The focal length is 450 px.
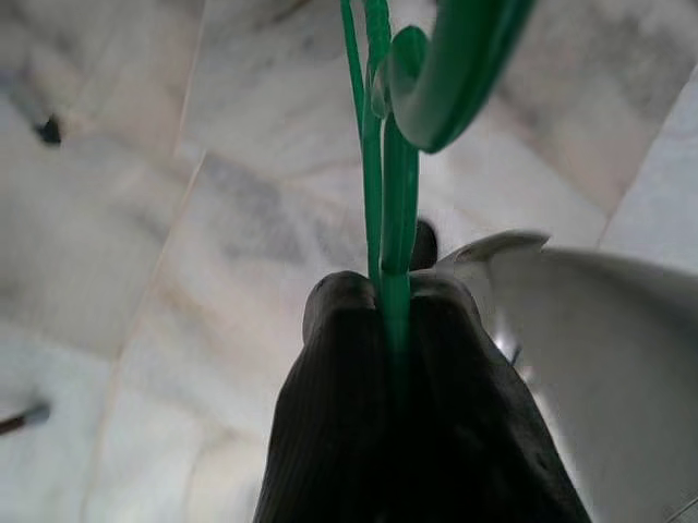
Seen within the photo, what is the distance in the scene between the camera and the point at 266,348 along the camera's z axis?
2.112 feet

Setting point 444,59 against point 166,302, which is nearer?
point 444,59

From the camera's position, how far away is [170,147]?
609 mm

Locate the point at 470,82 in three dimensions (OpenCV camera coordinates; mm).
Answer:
(16, -25, 62)

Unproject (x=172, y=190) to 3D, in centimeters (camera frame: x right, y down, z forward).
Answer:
(-25.2, -9.9, 61.5)

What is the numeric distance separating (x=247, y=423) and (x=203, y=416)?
0.065 meters

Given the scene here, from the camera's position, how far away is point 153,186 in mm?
614

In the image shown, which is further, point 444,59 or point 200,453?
point 200,453

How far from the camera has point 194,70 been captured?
1.959 ft

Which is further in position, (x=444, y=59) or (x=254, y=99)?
(x=254, y=99)

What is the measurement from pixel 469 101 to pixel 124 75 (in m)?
0.664

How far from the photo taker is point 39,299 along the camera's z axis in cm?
62.9

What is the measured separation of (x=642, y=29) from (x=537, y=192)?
25.9cm

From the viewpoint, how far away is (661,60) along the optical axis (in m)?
0.609

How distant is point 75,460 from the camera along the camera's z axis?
66.1 centimetres

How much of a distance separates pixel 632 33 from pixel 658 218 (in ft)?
0.847

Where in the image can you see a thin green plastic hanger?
(377,163)

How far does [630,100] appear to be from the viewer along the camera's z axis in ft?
2.012
